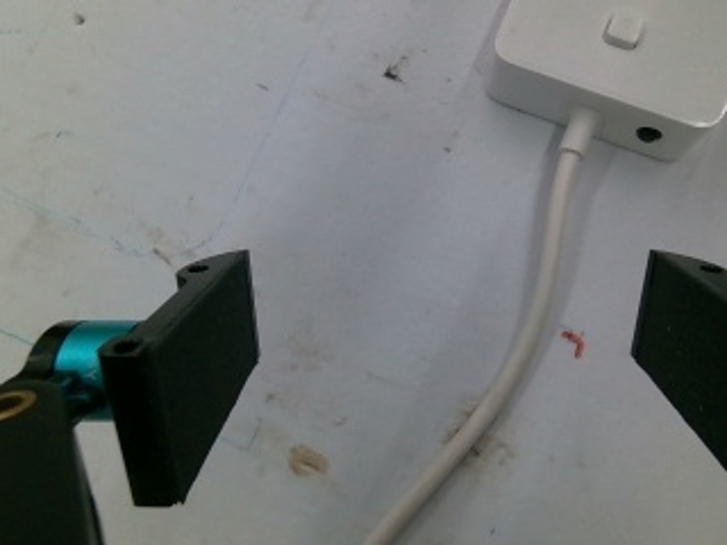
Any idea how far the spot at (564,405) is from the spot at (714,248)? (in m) 0.085 m
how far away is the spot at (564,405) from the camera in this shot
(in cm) 18.1 cm
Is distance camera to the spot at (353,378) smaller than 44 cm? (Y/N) Y
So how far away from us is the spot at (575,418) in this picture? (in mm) 179 mm
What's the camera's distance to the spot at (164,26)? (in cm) 23.9 cm
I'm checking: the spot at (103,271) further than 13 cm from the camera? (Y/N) Y
